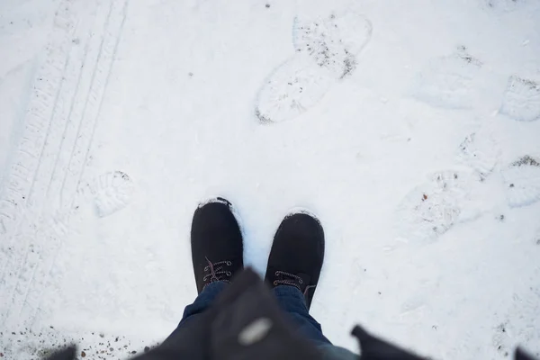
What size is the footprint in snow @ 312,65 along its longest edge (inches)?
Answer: about 11.4 inches
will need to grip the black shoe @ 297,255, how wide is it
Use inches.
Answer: about 4.3 inches
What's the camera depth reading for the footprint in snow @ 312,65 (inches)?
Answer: about 39.6 inches
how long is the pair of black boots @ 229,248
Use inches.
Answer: about 10.7 inches
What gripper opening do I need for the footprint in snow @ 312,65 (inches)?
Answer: about 4.5 inches
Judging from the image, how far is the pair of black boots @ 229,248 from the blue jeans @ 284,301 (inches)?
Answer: about 6.2 inches
